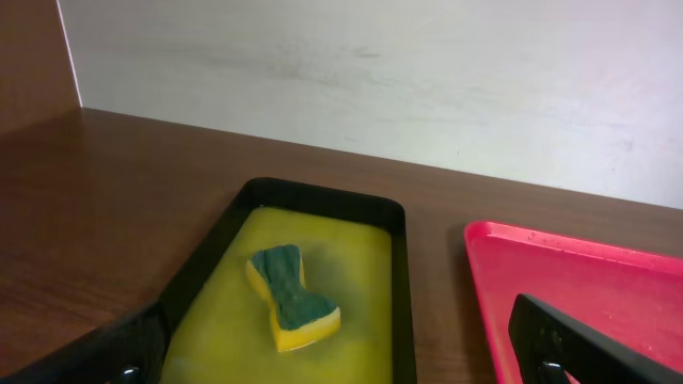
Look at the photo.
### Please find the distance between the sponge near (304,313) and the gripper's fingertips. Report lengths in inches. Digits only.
7.2

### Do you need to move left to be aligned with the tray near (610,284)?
Nope.

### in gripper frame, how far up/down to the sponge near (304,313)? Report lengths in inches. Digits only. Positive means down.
5.0

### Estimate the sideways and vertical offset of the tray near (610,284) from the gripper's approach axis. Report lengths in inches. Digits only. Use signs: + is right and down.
[12.1, 7.7]

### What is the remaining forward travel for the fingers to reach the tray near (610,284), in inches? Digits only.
9.4

